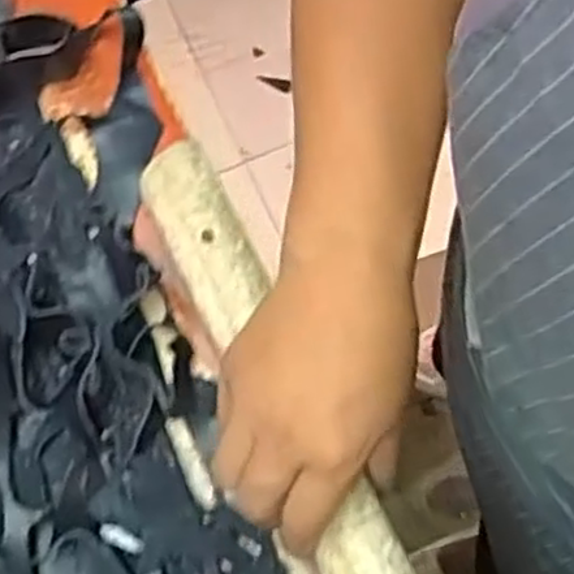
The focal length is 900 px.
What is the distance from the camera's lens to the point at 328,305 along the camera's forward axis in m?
0.381

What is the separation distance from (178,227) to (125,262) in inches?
1.38

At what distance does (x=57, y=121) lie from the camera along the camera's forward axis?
518mm

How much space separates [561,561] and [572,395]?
32.3 centimetres

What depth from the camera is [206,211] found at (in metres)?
0.467

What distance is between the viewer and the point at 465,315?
515 millimetres

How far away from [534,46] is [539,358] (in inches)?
4.12

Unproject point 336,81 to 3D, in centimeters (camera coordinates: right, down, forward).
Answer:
(2.1, -8.7, 37.9)

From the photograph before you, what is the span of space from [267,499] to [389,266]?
11.3 centimetres

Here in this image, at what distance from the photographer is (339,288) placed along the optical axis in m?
0.381

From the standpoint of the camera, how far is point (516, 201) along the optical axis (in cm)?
27.8

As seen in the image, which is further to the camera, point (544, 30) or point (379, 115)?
point (379, 115)

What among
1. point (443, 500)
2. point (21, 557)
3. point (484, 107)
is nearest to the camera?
point (484, 107)

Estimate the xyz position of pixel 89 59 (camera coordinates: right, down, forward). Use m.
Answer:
(-0.119, -0.137, 0.539)

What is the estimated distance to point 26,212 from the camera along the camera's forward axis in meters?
0.511

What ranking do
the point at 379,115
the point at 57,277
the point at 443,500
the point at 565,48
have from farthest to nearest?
1. the point at 443,500
2. the point at 57,277
3. the point at 379,115
4. the point at 565,48

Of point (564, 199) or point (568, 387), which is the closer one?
point (564, 199)

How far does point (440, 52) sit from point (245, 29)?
1405 millimetres

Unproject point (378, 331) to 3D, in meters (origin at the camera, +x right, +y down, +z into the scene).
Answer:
(0.038, 0.018, 0.376)

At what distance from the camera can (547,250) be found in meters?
0.273

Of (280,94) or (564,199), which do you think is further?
(280,94)

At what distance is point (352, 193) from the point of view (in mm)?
383

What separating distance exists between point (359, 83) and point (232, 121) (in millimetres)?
1363
